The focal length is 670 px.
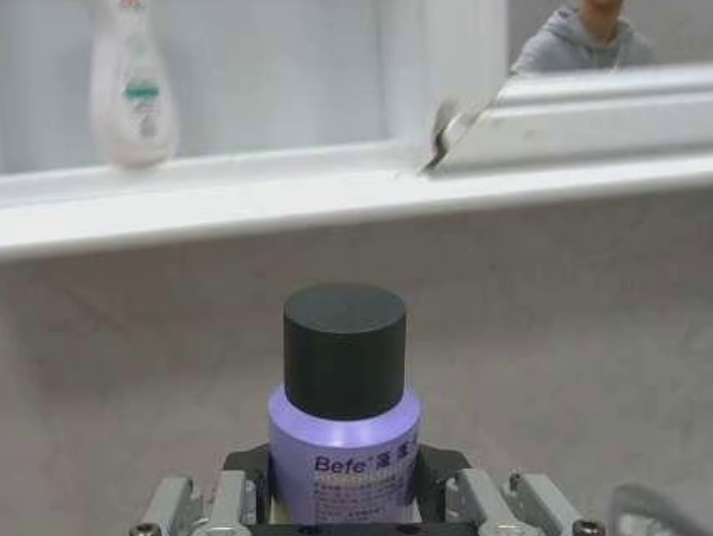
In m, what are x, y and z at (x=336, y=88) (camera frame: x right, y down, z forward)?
(-0.016, -0.128, 0.485)

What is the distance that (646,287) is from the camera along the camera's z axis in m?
0.569

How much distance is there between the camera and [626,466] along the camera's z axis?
60.0 centimetres

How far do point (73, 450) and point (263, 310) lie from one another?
179 millimetres

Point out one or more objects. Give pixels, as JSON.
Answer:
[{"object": "purple bottle", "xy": [344, 407]}]

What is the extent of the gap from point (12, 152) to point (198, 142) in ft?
0.406

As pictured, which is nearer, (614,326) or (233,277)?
(233,277)

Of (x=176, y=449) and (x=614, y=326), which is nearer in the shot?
(x=176, y=449)

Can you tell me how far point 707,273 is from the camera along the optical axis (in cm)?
57.9

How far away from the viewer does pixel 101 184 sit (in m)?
0.382

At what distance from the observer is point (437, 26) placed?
39.1 cm

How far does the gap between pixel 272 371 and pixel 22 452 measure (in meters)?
0.196

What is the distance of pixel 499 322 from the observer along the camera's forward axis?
542 mm

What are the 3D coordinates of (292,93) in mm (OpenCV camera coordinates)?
(-47, -124, 478)

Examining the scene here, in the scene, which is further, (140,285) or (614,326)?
(614,326)

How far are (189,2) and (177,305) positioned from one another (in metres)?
0.209

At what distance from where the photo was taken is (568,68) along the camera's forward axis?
438 millimetres

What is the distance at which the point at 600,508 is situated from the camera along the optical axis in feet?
1.979
